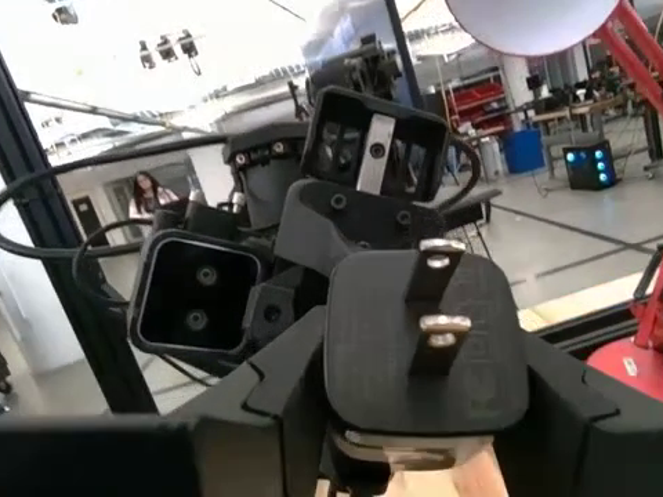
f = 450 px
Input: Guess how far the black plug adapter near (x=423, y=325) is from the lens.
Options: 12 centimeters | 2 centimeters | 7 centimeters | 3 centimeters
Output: 7 centimeters
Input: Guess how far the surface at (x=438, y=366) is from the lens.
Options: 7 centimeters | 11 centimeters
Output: 7 centimeters
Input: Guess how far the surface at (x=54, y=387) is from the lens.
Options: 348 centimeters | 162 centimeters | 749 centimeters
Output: 348 centimeters
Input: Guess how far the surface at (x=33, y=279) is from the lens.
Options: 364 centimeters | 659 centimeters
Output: 364 centimeters
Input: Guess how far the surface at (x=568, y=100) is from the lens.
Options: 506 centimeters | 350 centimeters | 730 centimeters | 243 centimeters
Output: 506 centimeters
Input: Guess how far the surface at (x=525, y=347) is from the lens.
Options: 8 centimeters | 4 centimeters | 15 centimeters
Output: 8 centimeters
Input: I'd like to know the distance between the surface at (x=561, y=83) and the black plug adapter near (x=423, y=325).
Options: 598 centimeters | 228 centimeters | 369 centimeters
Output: 598 centimeters
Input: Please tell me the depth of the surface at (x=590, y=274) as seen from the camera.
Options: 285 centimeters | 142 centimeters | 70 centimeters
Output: 285 centimeters
